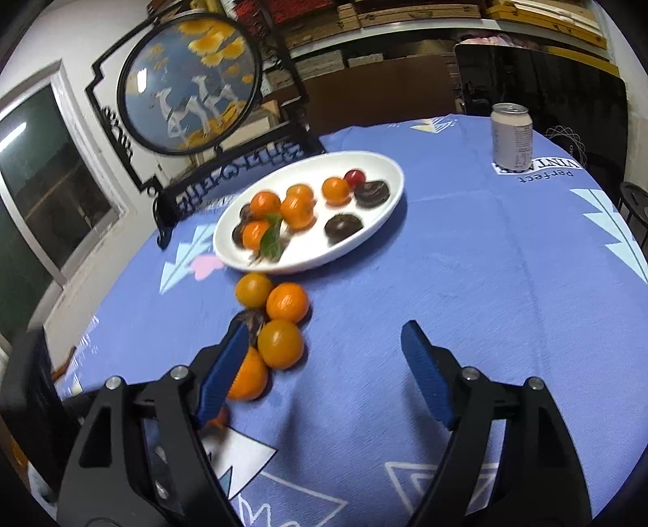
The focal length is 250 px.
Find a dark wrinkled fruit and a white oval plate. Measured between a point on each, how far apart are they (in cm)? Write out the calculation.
Dark wrinkled fruit: at (340, 226), depth ≈ 24.1 cm
White oval plate: at (309, 242), depth ≈ 28.2 cm
Offset across the image ≈ 3.6 cm
Depth offset = 28.2 - 24.1 = 4.1 cm
Straight-line distance = √(offset across the image² + depth offset²) = √(3.6² + 4.1²) = 5.5 cm
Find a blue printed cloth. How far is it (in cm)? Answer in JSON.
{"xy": [521, 273], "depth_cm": 16.6}
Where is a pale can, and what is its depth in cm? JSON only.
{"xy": [511, 121], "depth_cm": 21.6}
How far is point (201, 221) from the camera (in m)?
0.451
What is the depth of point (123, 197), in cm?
102.1
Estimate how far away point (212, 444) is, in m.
0.146
